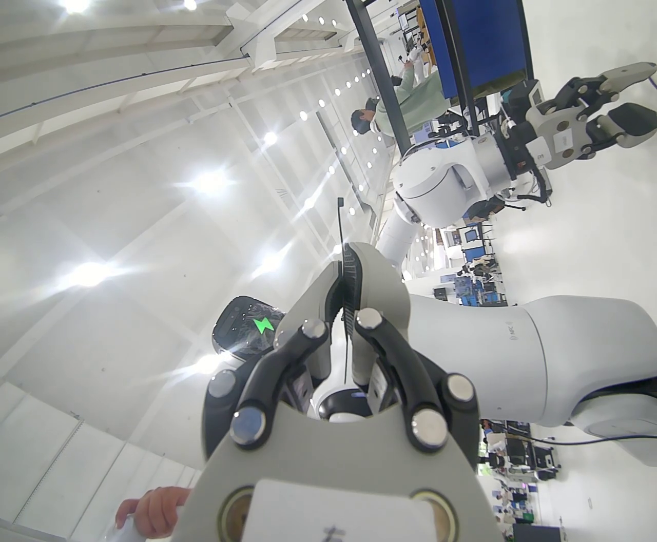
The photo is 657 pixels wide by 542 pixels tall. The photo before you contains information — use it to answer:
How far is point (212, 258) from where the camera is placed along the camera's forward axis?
3.261m

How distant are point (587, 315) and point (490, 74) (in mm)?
1436

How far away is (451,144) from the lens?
0.326 metres

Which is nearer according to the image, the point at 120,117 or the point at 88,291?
the point at 88,291

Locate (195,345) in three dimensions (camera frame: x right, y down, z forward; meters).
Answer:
(-1.797, 1.077, 2.970)

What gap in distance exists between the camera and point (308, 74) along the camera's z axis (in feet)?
17.619

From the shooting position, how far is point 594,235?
160.6cm

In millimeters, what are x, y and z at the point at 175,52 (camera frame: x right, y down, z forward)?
(-2397, -2997, 3258)

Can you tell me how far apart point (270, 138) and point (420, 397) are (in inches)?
194.07

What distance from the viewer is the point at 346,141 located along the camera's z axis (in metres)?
6.201

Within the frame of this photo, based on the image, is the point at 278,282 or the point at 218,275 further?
the point at 278,282

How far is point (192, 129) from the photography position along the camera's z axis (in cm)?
324.1

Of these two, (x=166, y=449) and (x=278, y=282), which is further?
(x=278, y=282)

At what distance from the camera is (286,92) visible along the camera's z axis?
478.1cm

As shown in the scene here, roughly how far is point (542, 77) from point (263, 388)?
0.753 m

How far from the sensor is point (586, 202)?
1621mm

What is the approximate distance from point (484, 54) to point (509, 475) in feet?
17.759
